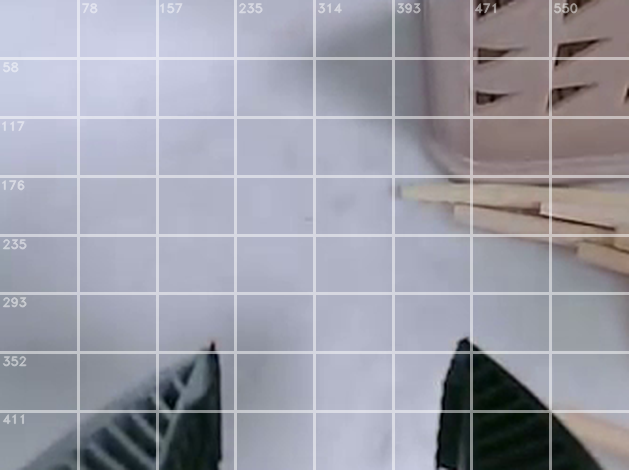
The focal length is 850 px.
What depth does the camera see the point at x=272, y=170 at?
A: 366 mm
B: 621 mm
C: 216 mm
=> C
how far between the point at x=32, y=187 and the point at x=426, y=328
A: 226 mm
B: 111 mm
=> B
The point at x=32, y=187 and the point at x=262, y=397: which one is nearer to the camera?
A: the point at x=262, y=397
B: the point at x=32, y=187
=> A
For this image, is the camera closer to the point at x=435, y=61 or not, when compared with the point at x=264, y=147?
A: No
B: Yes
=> B
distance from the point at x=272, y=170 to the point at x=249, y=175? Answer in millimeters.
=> 6 mm
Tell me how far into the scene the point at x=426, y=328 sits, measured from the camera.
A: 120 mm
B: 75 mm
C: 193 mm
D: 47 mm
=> C
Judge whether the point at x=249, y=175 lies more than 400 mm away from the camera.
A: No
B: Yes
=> A
